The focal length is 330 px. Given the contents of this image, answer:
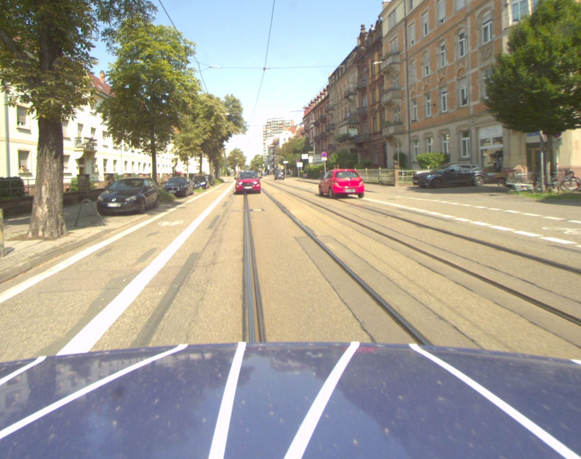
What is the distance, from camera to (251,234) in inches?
346

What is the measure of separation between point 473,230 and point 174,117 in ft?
48.4

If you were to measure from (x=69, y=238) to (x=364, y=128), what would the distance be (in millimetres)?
45620

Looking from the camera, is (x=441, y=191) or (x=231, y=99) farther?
(x=231, y=99)

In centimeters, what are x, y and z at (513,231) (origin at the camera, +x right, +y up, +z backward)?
(520, 4, -896)

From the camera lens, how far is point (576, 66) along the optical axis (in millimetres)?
14773

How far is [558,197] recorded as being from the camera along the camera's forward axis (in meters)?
15.8

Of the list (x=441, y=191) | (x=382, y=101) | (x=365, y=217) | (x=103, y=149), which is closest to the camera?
(x=365, y=217)

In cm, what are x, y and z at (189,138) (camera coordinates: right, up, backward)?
(-871, 767, -2679)

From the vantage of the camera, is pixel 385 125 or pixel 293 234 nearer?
pixel 293 234

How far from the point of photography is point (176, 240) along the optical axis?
818 cm

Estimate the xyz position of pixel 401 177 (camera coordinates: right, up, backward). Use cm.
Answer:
(971, 483, -3156)

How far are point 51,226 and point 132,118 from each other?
1013cm

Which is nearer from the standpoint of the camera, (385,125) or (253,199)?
(253,199)

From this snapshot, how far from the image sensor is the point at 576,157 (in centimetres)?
2105

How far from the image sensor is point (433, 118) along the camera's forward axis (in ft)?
102

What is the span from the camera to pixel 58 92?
647cm

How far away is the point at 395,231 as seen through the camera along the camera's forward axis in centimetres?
898

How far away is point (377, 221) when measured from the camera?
34.3 feet

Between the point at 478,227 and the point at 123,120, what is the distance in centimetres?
1549

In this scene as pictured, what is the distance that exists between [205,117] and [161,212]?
77.8 ft

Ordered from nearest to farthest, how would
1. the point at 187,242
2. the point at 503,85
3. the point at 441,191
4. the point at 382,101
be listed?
the point at 187,242
the point at 503,85
the point at 441,191
the point at 382,101

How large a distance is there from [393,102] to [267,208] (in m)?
29.8
